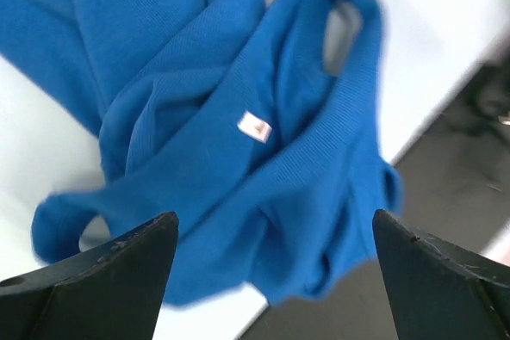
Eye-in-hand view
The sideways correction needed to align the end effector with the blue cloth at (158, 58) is 6.5 cm to the left.
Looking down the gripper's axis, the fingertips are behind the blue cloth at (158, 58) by 8.9 cm.
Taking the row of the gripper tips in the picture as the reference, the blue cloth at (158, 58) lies above it.
